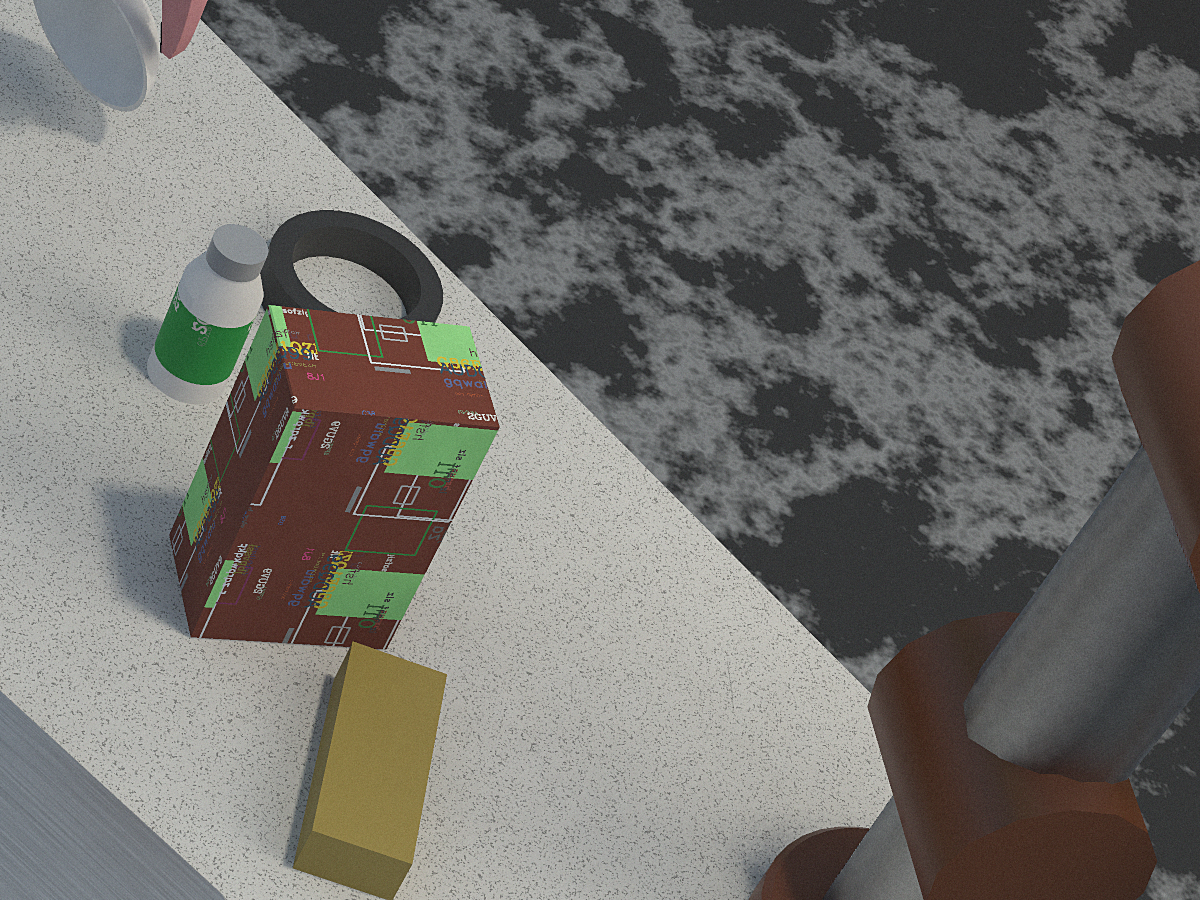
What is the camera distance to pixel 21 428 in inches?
69.16

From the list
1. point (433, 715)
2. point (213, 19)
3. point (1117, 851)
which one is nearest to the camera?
point (1117, 851)

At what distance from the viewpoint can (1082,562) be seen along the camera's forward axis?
4.929 feet

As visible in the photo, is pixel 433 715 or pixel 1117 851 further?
pixel 433 715

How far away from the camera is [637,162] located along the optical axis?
335.9 centimetres

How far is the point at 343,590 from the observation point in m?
1.700

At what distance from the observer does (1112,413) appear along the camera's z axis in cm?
336.6

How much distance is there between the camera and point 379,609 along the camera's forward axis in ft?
5.638

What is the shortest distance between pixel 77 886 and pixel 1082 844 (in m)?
0.458

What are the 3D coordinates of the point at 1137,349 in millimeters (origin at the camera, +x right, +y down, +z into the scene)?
(231, -43, 1462)

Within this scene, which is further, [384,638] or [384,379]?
[384,638]

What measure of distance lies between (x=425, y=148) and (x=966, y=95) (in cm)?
70.9

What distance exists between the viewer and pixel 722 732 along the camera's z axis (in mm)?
1795

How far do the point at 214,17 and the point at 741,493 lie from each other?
70.1cm

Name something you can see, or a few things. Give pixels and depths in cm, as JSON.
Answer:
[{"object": "bottle", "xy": [210, 317], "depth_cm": 177.5}, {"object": "box", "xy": [331, 478], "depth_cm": 163.5}]

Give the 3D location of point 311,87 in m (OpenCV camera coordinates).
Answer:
(-0.275, -0.346, 3.245)

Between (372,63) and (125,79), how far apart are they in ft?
4.558

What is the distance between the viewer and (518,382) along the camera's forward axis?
6.333ft
